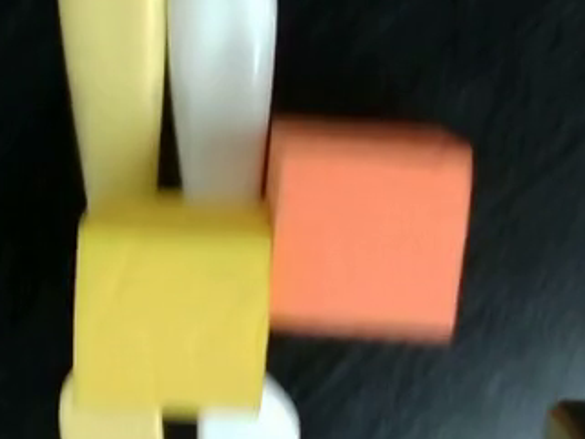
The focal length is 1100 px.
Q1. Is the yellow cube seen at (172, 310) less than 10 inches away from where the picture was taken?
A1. yep

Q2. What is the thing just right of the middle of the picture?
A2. It's an orange block shaped like a cube.

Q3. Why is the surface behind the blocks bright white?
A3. It isn't white; it's black.

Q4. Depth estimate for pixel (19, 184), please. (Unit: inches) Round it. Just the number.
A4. 9

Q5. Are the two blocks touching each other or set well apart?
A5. They look to be right up against each other, side by side.

